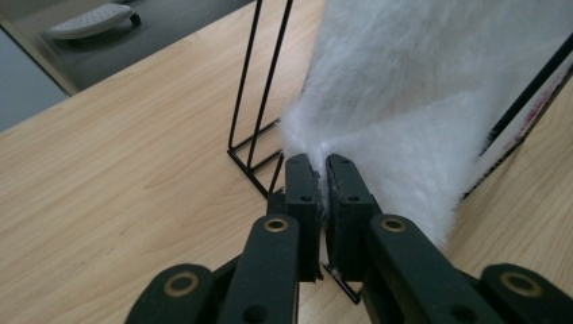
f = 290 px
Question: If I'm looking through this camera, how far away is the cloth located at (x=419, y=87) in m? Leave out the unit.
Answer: 0.115

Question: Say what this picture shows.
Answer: A black gripper is at the edge of a fluffy white piece of material beside a black wire frame on a wooden table.

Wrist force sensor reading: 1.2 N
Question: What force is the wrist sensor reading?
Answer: 1.2 N

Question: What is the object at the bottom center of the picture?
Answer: It is a black two-fingered robot gripper.

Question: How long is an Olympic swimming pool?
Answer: An Olympic swimming pool is 50 metres long.

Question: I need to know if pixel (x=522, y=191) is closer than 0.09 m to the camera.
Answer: no

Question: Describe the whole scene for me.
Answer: A black gripper reaches over a light wooden tabletop and its fingers are at a piece of fluffy white material. The material sits in or against a black wire frame. Past the edge of the table there is a grey floor with part of a light-coloured object on it.

